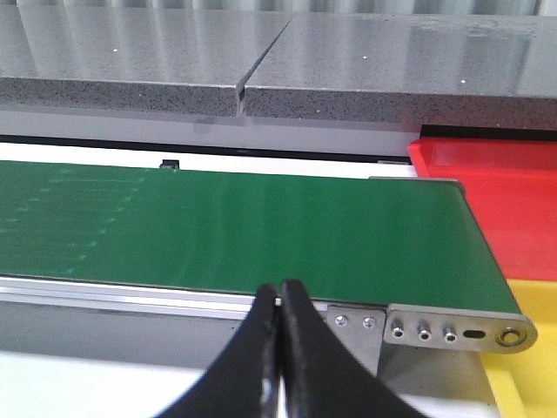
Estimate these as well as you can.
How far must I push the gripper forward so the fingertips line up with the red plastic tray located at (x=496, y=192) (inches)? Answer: 14.2
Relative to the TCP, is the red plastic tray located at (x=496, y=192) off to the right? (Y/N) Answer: Y
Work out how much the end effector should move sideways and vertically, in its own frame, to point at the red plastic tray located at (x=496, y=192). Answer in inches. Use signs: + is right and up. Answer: (+9.5, -3.7)
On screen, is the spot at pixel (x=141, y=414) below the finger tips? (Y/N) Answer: Y
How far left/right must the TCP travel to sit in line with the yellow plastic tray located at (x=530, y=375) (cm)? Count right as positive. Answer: +16.7
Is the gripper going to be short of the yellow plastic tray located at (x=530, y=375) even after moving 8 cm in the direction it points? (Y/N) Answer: Y
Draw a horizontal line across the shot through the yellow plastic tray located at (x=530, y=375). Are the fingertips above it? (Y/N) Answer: Y
